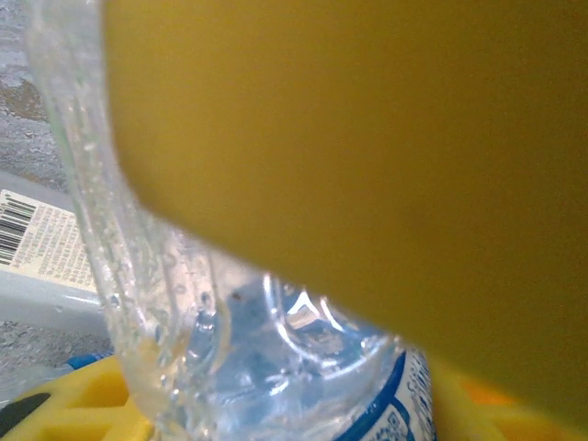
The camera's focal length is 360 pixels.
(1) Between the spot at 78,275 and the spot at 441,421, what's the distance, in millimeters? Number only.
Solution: 155
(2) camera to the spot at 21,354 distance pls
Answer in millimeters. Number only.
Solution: 179
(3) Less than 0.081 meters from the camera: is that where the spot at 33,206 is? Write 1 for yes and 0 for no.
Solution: 0
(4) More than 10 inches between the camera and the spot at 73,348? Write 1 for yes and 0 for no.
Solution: 0
